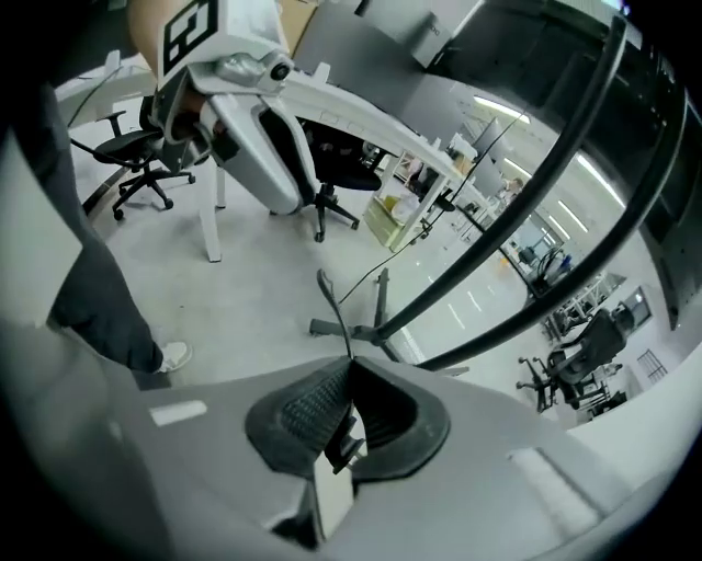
From the viewpoint of this shot, is the spot at pixel [231, 273] under 30 cm away? -> no
Not the pixel distance, the real one: how far is the spot at pixel [411, 310] from the spot at pixel [256, 351]? No need to be exact. -> around 54 cm
Compute the depth of the spot at pixel [437, 292] in camera coordinates. No need to be exact. -> around 42 cm
Looking at this photo, what's the depth of the spot at pixel [409, 333]? No need to be exact. -> around 85 cm
how far apart the spot at pixel [231, 273] and the spot at pixel [437, 292]
No need to be exact. -> around 78 cm
Give the depth of the spot at pixel [260, 310] relative to the camera. No need to be exact. -> around 59 cm
Which sits closer to the camera, the spot at pixel [256, 351] or the spot at pixel [440, 205], in this frame? -> the spot at pixel [256, 351]
